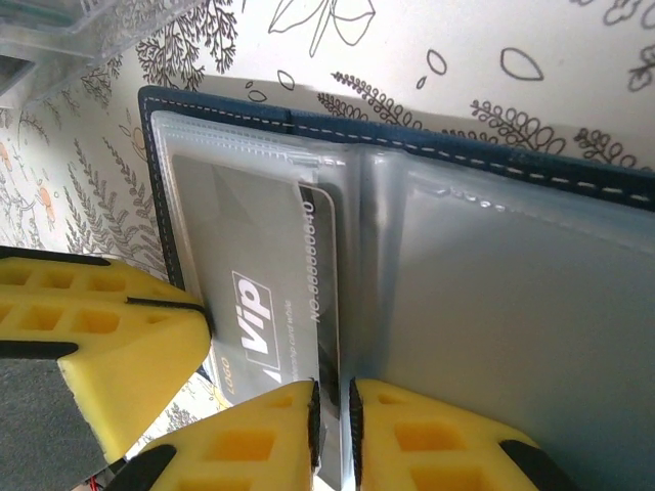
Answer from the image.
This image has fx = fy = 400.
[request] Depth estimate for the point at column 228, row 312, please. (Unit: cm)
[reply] 11.2 cm
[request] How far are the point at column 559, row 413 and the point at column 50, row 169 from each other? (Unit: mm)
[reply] 232 mm
